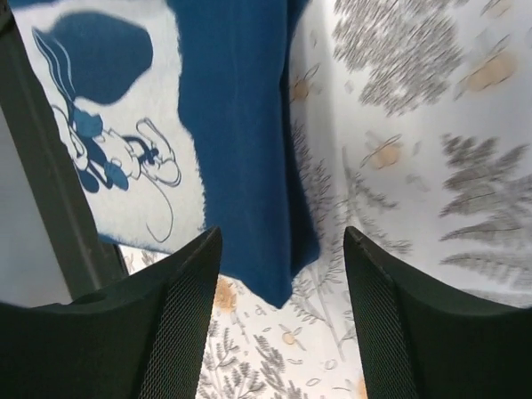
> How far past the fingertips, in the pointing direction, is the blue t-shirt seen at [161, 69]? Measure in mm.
103
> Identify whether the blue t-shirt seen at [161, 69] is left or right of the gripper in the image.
left
